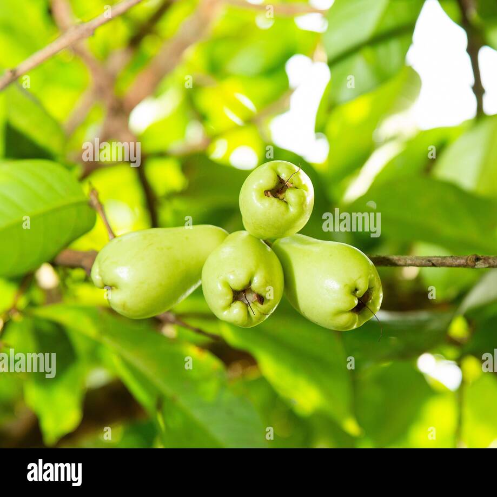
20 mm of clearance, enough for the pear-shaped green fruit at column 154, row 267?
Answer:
Nope
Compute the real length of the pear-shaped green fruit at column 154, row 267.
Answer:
About 64 mm
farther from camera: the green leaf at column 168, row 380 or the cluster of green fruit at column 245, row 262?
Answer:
The green leaf
